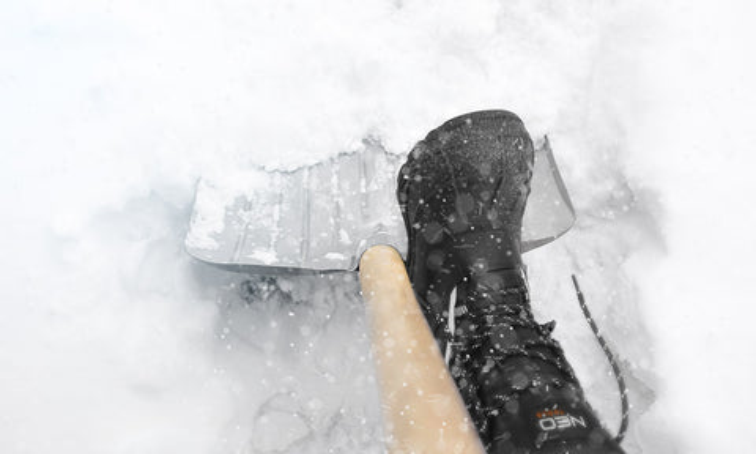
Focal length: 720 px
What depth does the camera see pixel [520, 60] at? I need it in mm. 806 mm
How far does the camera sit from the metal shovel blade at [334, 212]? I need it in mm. 707 mm
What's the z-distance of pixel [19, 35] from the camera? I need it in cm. 79.5 cm
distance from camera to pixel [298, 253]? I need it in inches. 26.6 in
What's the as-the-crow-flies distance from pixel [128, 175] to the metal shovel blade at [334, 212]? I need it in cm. 20.5 cm
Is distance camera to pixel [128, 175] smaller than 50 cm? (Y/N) N
